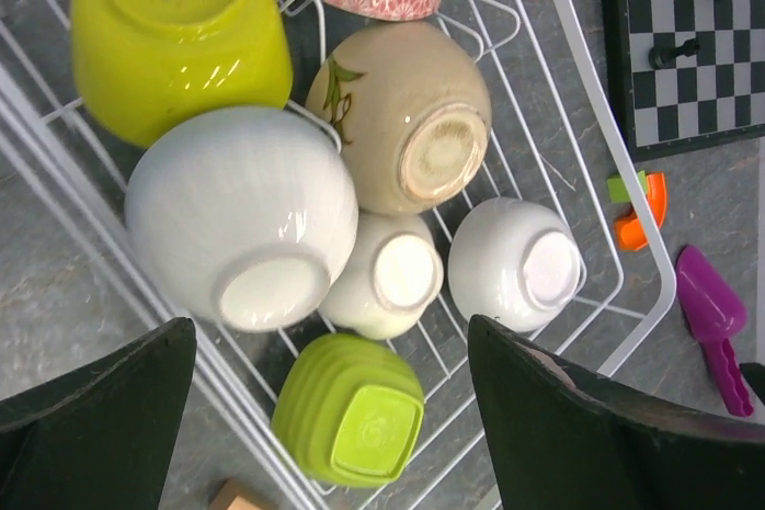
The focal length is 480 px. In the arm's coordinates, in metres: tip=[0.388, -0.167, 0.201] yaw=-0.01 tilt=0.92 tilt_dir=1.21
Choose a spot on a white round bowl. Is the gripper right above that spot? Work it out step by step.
White round bowl: at (387, 285)
Spot straight below the gripper: (264, 300)
Gap right in the picture ≈ 0.094 m
Gap up in the picture ≈ -0.001 m
Picture right, in the arm's axes = (cos(yaw), sin(yaw)) = (cos(-0.01), sin(-0.01)) = (1.000, -0.010)
Picture up, in the arm's axes = (-sin(yaw), cos(yaw)) = (0.010, 1.000)
Move = gap right * picture right + gap up * picture up = 0.094 * (1.000, -0.010) + (-0.001) * (0.010, 1.000) = (0.094, -0.002) m
Goal = tip + move = (0.388, -0.167) + (0.094, -0.002) = (0.482, -0.169) m
Distance to move = sqrt(0.094^2 + (-0.002)^2) = 0.094 m
Lined up (within 0.02 m)? 0.094 >= 0.02, so no
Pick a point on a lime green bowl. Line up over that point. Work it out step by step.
Lime green bowl: at (349, 416)
Spot straight below the gripper: (264, 300)
Gap right in the picture ≈ 0.065 m
Gap up in the picture ≈ -0.078 m
Picture right, in the arm's axes = (cos(yaw), sin(yaw)) = (cos(-0.01), sin(-0.01)) = (1.000, -0.010)
Picture up, in the arm's axes = (-sin(yaw), cos(yaw)) = (0.010, 1.000)
Move = gap right * picture right + gap up * picture up = 0.065 * (1.000, -0.010) + (-0.078) * (0.010, 1.000) = (0.064, -0.079) m
Goal = tip + move = (0.388, -0.167) + (0.064, -0.079) = (0.452, -0.246) m
Distance to move = sqrt(0.064^2 + (-0.079)^2) = 0.102 m
Lined up before moving (within 0.02 m)? 0.102 >= 0.02, so no
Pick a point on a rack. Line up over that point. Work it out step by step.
Rack: at (29, 112)
Spot straight below the gripper: (264, 300)
Gap right in the picture ≈ -0.105 m
Gap up in the picture ≈ 0.103 m
Picture right, in the arm's axes = (cos(yaw), sin(yaw)) = (cos(-0.01), sin(-0.01)) = (1.000, -0.010)
Picture up, in the arm's axes = (-sin(yaw), cos(yaw)) = (0.010, 1.000)
Move = gap right * picture right + gap up * picture up = -0.105 * (1.000, -0.010) + 0.103 * (0.010, 1.000) = (-0.104, 0.104) m
Goal = tip + move = (0.388, -0.167) + (-0.104, 0.104) = (0.284, -0.063) m
Distance to move = sqrt((-0.104)^2 + 0.104^2) = 0.147 m
Lined up before moving (within 0.02 m)? 0.147 >= 0.02, so no
